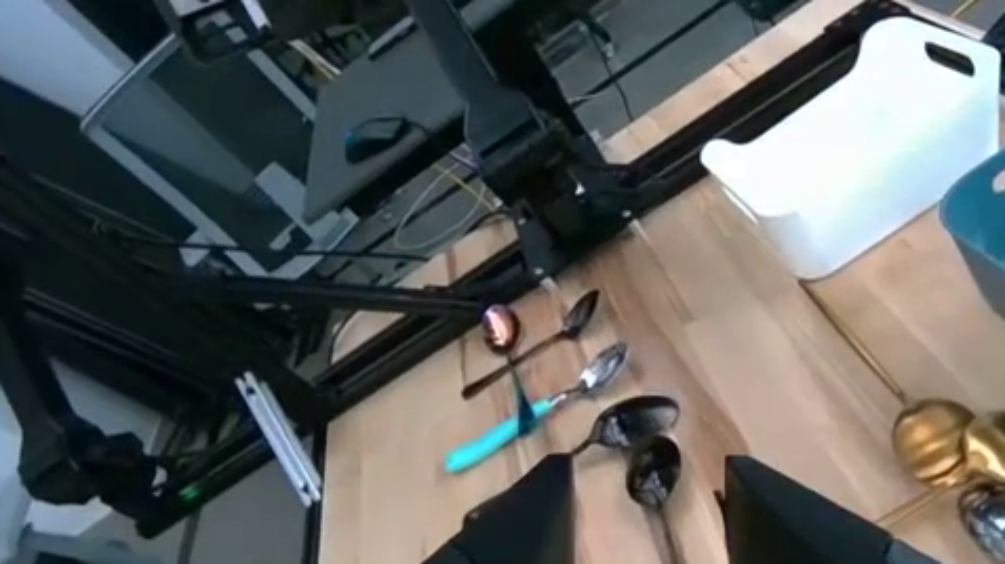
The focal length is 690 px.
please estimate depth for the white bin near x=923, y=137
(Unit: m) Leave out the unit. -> 0.475
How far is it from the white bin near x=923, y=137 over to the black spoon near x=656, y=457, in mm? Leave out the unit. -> 294
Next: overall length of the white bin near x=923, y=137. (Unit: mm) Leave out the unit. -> 199
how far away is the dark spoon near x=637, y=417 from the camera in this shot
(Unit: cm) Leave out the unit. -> 53.6
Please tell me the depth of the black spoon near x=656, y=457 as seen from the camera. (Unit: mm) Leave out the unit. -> 500
